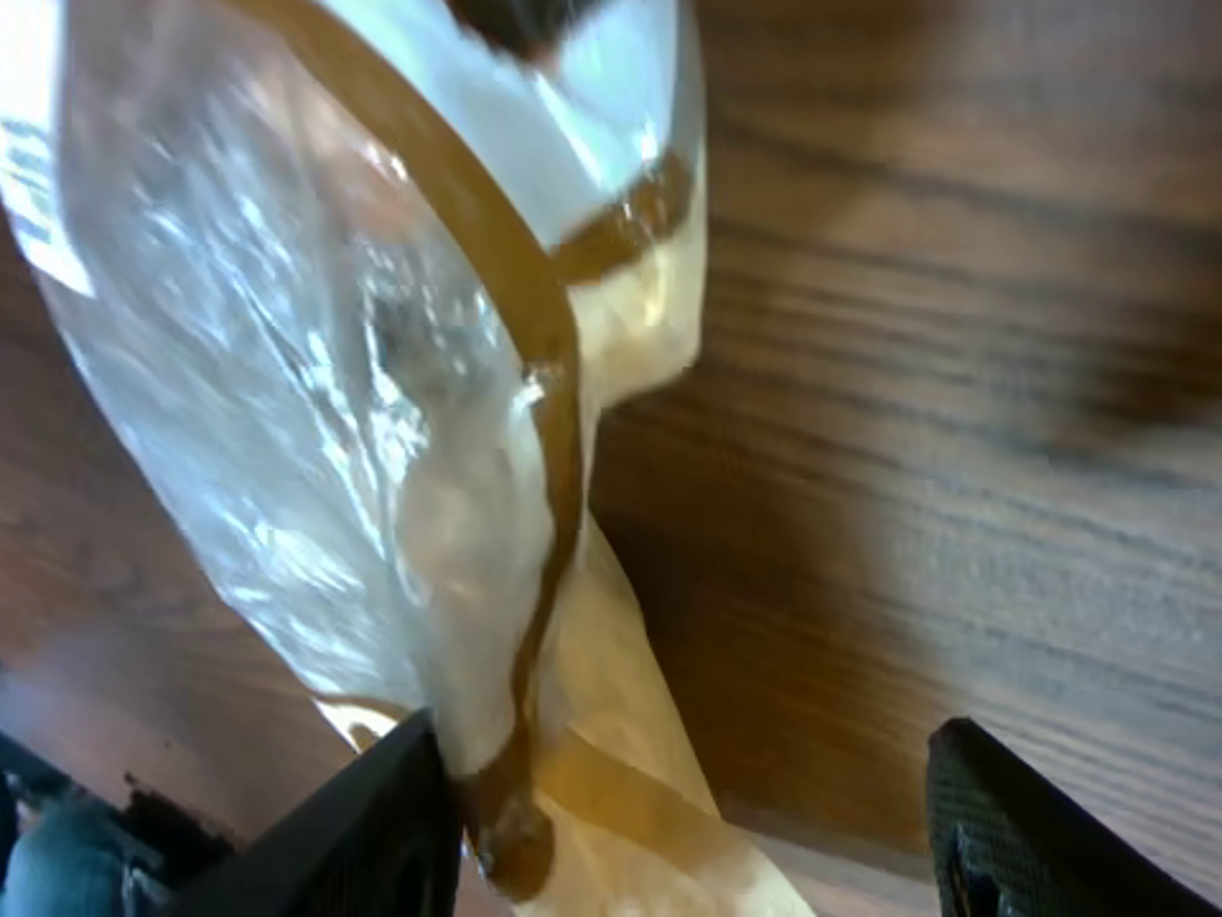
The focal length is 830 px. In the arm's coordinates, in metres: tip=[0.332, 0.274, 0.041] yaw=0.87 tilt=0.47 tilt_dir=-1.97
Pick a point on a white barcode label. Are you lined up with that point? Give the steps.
White barcode label: at (14, 47)
Spot straight below the gripper: (847, 530)
Offset right in the picture ≈ -0.071 m
Offset up in the picture ≈ 0.071 m
Picture right, in the arm's axes = (cos(yaw), sin(yaw)) = (cos(0.87), sin(0.87)) = (0.645, 0.764)
Picture up, in the arm's axes = (-sin(yaw), cos(yaw)) = (-0.764, 0.645)
Move = offset right * picture right + offset up * picture up = -0.071 * (0.645, 0.764) + 0.071 * (-0.764, 0.645) = (-0.100, -0.008) m
New position = tip + move = (0.332, 0.274) + (-0.100, -0.008) = (0.232, 0.266) m
Distance to move = sqrt((-0.100)^2 + (-0.008)^2) = 0.100 m
Lined up (within 0.02 m)? 0.100 >= 0.02, so no
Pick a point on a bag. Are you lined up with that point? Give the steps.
Bag: at (352, 199)
Spot straight below the gripper: (847, 530)
Offset right in the picture ≈ -0.029 m
Offset up in the picture ≈ 0.062 m
Picture right, in the arm's axes = (cos(yaw), sin(yaw)) = (cos(0.87), sin(0.87)) = (0.645, 0.764)
Picture up, in the arm's axes = (-sin(yaw), cos(yaw)) = (-0.764, 0.645)
Move = offset right * picture right + offset up * picture up = -0.029 * (0.645, 0.764) + 0.062 * (-0.764, 0.645) = (-0.066, 0.018) m
New position = tip + move = (0.332, 0.274) + (-0.066, 0.018) = (0.266, 0.292) m
Distance to move = sqrt((-0.066)^2 + 0.018^2) = 0.068 m
Lined up (within 0.02 m)? 0.068 >= 0.02, so no
